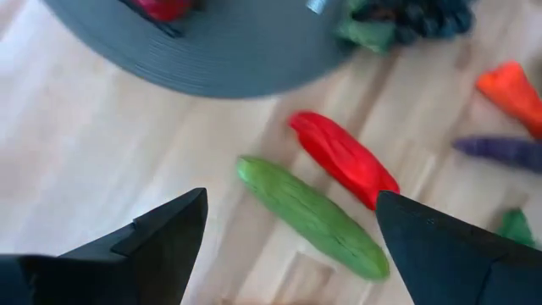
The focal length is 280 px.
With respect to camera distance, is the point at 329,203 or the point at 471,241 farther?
the point at 329,203

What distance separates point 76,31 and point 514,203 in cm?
47.0

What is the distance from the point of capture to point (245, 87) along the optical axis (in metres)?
0.25

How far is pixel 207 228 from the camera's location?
0.25m

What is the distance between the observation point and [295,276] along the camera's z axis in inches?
10.40

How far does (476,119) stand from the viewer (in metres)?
0.29

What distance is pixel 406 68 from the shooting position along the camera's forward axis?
27.9 centimetres

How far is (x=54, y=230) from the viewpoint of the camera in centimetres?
22.8

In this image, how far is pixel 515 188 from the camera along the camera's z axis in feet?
1.00

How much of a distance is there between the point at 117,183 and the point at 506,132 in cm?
40.2

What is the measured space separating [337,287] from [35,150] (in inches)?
11.72

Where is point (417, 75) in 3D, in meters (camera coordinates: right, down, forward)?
(0.150, -0.082, 0.281)

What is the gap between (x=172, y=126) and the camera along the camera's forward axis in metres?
0.24

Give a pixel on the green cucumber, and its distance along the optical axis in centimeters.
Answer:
(311,217), 23.3 centimeters

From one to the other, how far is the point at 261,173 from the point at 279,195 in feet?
0.08

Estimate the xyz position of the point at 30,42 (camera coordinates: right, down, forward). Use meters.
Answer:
(-0.199, -0.092, 0.222)

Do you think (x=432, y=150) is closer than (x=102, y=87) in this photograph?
No

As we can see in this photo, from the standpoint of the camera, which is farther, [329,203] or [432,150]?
[432,150]
